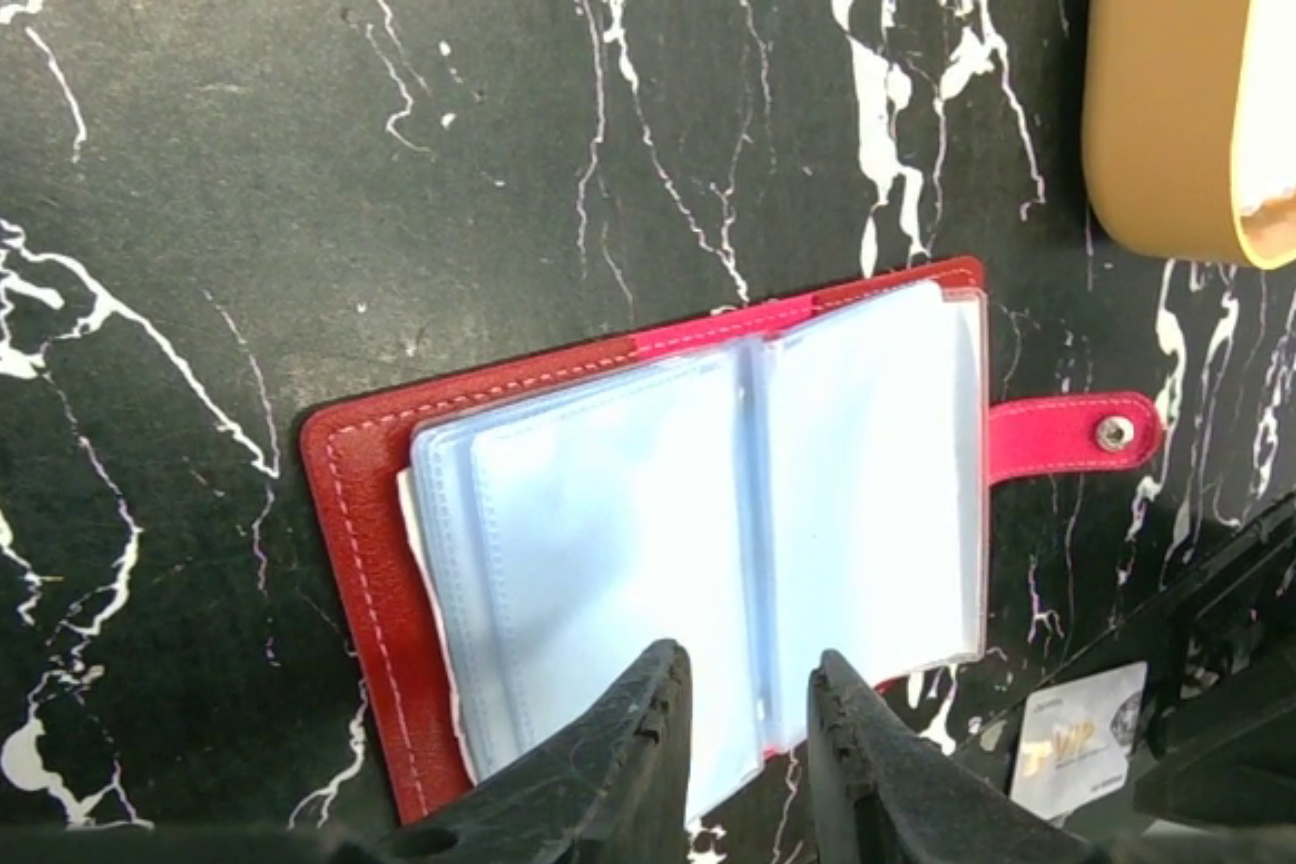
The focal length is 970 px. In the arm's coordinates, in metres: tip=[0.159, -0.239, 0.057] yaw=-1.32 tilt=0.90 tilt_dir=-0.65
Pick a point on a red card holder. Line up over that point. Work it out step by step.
Red card holder: at (1043, 433)
Where the gripper would land: (624, 599)
Error right in the picture ≈ 0.139 m
Error up in the picture ≈ 0.006 m
Picture right, in the arm's axes = (cos(yaw), sin(yaw)) = (cos(-1.32), sin(-1.32)) = (0.248, -0.969)
Picture up, in the arm's axes = (-sin(yaw), cos(yaw)) = (0.969, 0.248)
Move = error right * picture right + error up * picture up = 0.139 * (0.248, -0.969) + 0.006 * (0.969, 0.248) = (0.040, -0.133) m
New position = tip + move = (0.159, -0.239) + (0.040, -0.133) = (0.199, -0.372) m
Distance to move = sqrt(0.040^2 + (-0.133)^2) = 0.139 m
Lined up before the move (within 0.02 m)? 0.139 >= 0.02, so no
